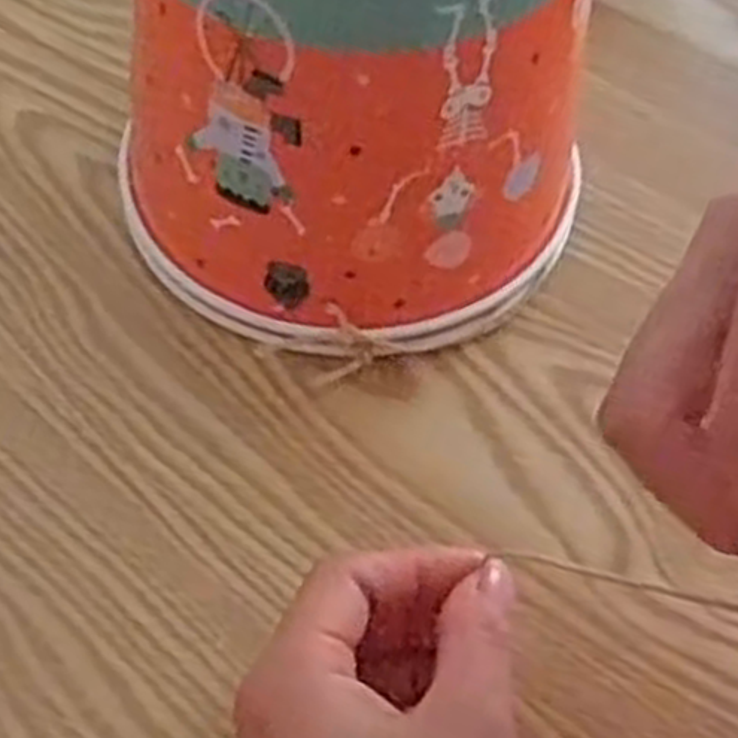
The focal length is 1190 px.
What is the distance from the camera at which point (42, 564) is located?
1.128 ft

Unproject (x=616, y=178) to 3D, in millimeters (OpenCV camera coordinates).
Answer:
(89, -70, 449)

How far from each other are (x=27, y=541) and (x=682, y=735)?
0.626ft

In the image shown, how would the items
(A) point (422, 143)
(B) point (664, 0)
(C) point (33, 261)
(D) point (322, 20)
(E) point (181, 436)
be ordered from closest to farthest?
(D) point (322, 20) < (A) point (422, 143) < (E) point (181, 436) < (C) point (33, 261) < (B) point (664, 0)

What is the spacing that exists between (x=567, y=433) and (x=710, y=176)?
128mm

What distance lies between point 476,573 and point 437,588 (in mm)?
12

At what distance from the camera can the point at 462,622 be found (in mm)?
290

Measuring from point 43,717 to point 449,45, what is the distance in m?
0.21

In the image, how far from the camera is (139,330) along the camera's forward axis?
399 mm

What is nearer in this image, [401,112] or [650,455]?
[650,455]

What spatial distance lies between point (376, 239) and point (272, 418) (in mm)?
67

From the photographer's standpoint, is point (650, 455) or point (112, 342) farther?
point (112, 342)

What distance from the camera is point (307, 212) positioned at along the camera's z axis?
353mm

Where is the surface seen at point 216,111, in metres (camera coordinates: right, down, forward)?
(-0.043, -0.074, 0.339)

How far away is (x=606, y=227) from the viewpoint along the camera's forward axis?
43.7cm

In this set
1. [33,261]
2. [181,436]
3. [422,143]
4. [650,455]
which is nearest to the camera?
[650,455]

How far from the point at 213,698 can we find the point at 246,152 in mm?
154

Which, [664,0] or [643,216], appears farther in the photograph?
[664,0]

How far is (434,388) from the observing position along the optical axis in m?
0.39

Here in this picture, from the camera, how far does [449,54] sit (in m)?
0.32

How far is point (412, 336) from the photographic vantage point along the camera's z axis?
391 mm

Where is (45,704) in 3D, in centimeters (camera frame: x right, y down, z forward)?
(-8.8, 9.2, 32.0)

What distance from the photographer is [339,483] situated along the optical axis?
1.215 feet
